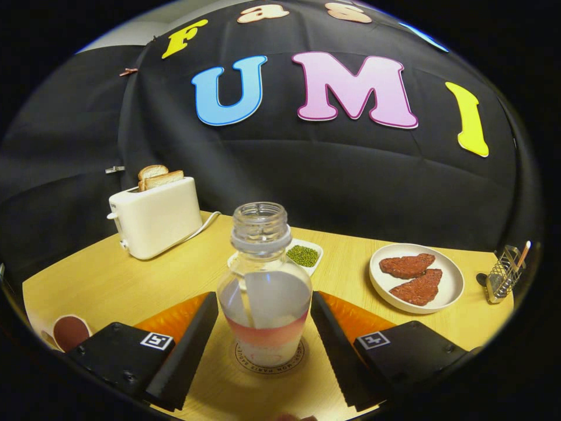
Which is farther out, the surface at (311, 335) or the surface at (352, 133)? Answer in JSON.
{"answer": "surface at (352, 133)"}
